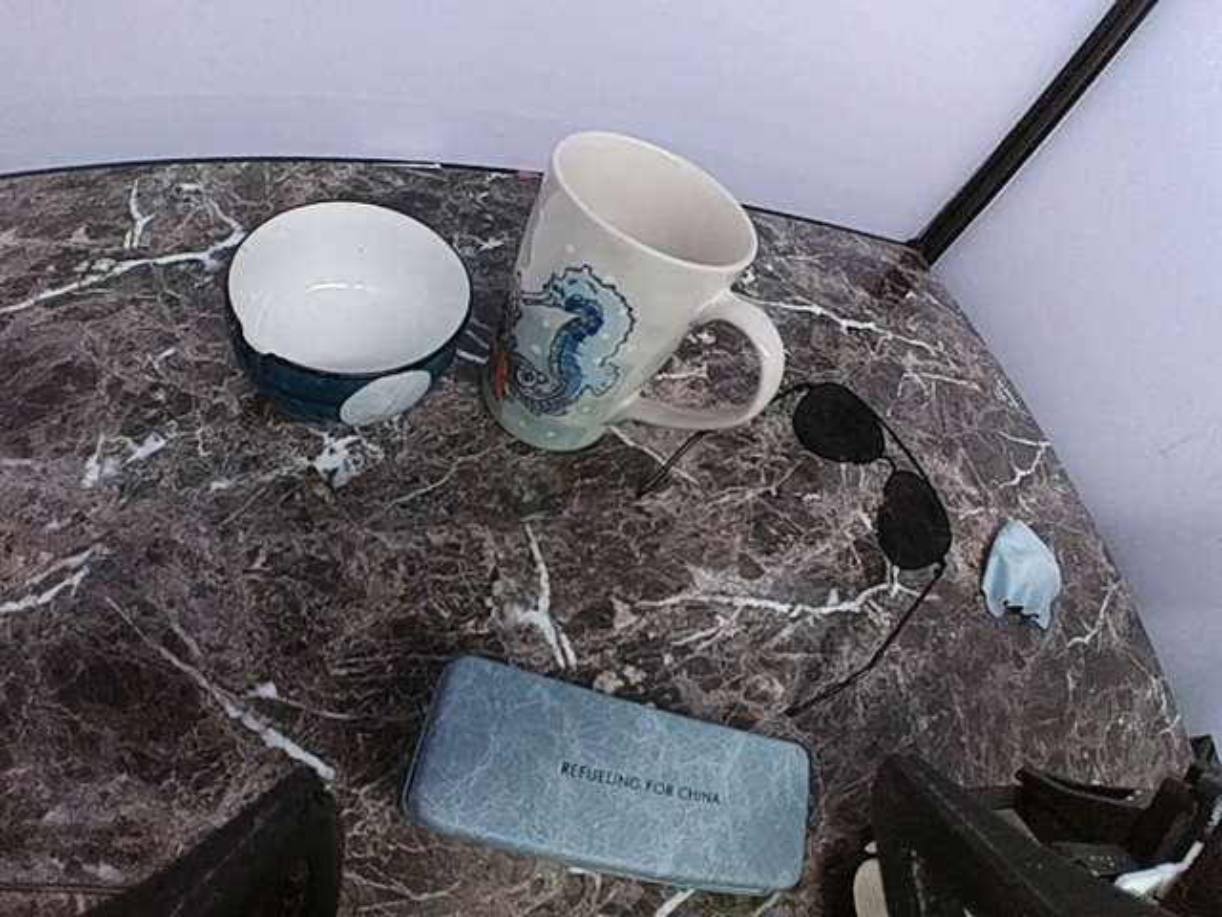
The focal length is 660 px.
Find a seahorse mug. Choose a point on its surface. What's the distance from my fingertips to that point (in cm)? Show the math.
Where the fingertips would meet: pixel (610, 808), depth ≈ 9.2 cm
Seahorse mug: pixel (613, 287), depth ≈ 24.0 cm
Forward = object depth − fingertip depth = 24.0 − 9.2 = 14.8 cm
Right of the fingertips ≈ 0.5 cm
Down from the fingertips ≈ -11.9 cm
Distance = √(forward² + right² + down²) = √(14.8² + 0.5² + (-11.9)²) = 19.0 cm
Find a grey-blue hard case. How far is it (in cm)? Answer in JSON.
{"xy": [608, 776], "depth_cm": 22.1}
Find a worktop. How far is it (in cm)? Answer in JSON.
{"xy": [228, 574], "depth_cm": 23.9}
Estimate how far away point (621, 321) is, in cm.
25.4
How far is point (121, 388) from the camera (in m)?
0.258
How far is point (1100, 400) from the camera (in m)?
0.608
